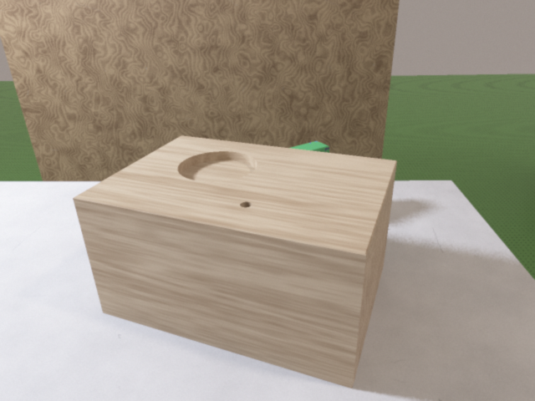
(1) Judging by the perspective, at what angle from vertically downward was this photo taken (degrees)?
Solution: 63
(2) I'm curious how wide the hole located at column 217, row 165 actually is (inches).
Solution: 1.9
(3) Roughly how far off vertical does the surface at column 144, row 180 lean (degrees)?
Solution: 90
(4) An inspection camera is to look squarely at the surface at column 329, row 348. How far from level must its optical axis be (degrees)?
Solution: 0
